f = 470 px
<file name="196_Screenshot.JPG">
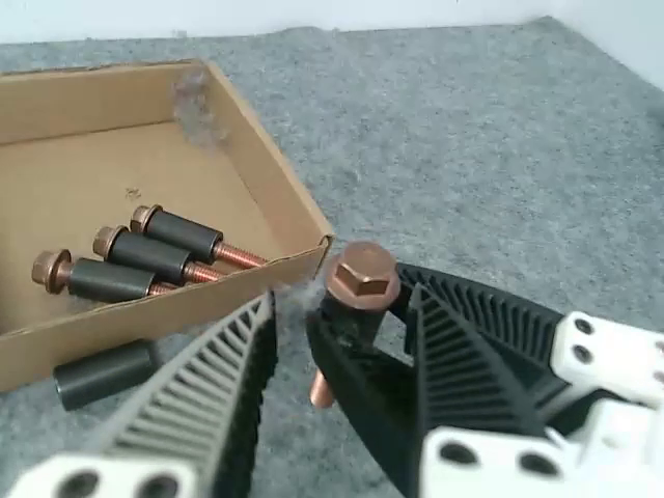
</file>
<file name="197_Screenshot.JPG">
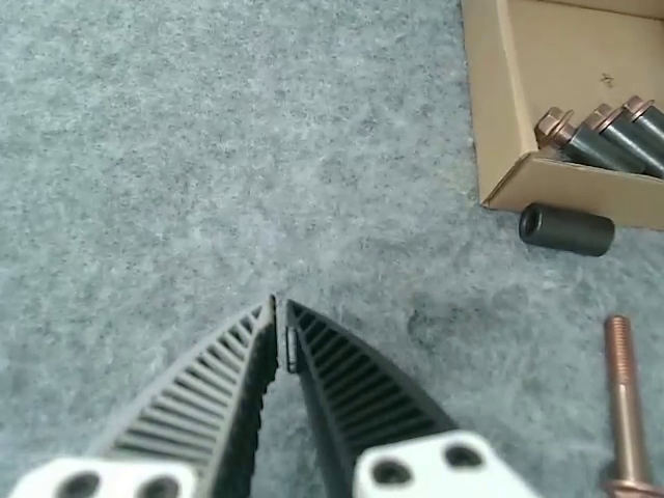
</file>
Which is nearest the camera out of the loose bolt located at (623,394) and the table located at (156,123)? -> That's the loose bolt.
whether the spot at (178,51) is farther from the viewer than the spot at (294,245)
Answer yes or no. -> Yes
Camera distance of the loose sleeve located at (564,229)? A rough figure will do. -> 0.19 metres.
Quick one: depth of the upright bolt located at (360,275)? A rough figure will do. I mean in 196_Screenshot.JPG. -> Estimated at 0.12 metres.
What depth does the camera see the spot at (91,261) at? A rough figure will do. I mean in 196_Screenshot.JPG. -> The depth is 0.21 metres.
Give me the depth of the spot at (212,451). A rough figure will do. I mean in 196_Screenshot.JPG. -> The camera is 0.08 metres from the spot at (212,451).
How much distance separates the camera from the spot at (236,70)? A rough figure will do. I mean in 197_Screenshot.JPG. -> It's roughly 0.23 metres from the lens.
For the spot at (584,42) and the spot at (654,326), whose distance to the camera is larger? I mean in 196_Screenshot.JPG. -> The spot at (584,42) is more distant.
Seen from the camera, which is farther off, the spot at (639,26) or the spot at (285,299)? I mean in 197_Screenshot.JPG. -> It would be the spot at (639,26).
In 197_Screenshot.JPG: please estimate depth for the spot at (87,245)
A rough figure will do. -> The camera is 0.18 metres from the spot at (87,245).
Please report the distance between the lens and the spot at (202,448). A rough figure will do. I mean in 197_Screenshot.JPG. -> It's about 0.08 metres away.
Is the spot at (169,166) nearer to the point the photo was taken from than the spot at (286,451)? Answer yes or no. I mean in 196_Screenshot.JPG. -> No
